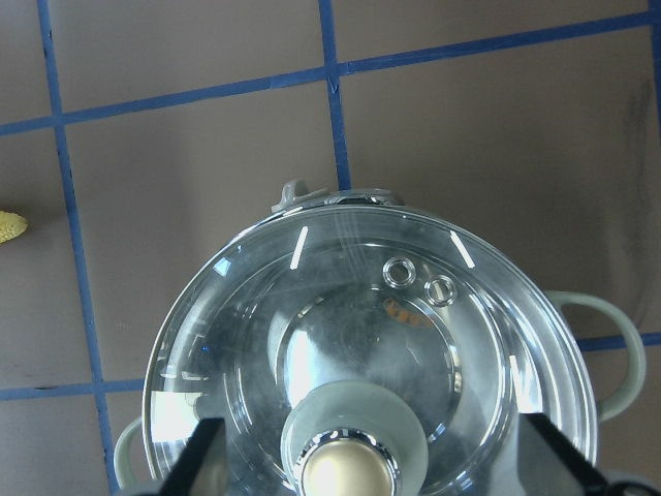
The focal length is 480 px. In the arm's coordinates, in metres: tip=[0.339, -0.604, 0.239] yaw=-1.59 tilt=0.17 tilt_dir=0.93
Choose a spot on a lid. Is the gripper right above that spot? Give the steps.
Lid: pixel (382, 295)
Going straight down, the gripper lands at: (384, 343)
Gap right in the image ≈ -0.001 m
Gap up in the image ≈ 0.031 m
Image right, in the arm's axes = (cos(yaw), sin(yaw)) = (cos(-1.59), sin(-1.59)) = (-0.019, -1.000)
Image up, in the arm's axes = (-sin(yaw), cos(yaw)) = (1.000, -0.019)
Move = gap right · image right + gap up · image up = -0.001 · (-0.019, -1.000) + 0.031 · (1.000, -0.019) = (0.031, 0.000) m
New position = tip + move = (0.339, -0.604) + (0.031, 0.000) = (0.370, -0.604) m
Length of the move = √(0.031² + 0.000²) = 0.031 m
Lined up (within 0.02 m)? 0.031 ≥ 0.02, so no
